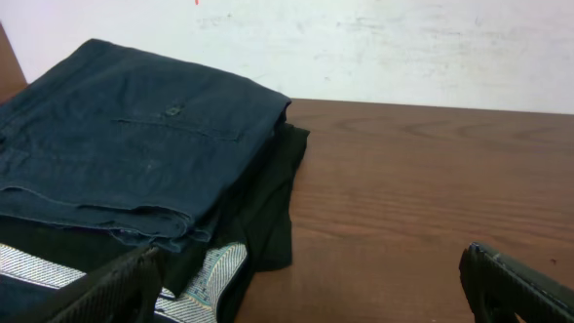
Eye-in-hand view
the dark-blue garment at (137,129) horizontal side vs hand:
left
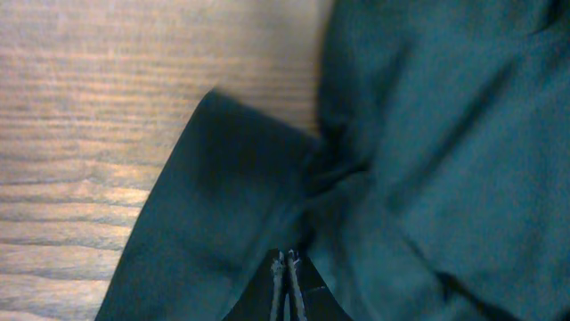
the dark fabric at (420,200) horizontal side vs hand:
right
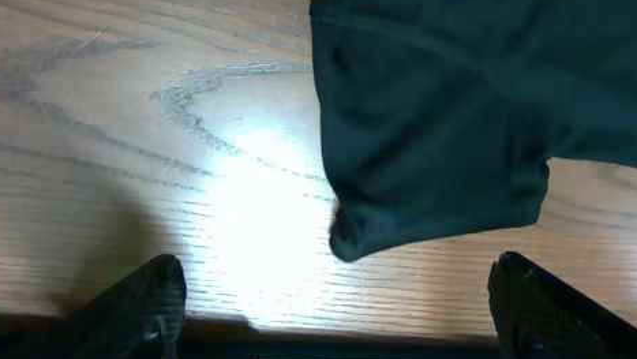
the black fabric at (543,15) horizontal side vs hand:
right
